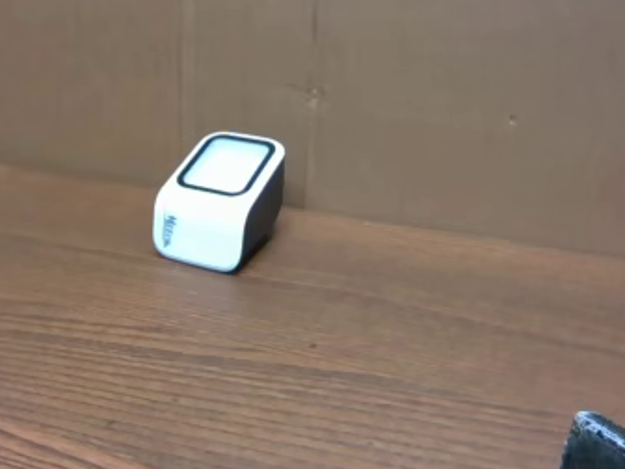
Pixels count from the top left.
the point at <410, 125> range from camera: 61.1 cm
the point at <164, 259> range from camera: 54.4 cm
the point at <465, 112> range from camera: 59.2 cm
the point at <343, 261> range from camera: 56.1 cm
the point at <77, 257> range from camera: 53.7 cm
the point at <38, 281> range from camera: 49.6 cm
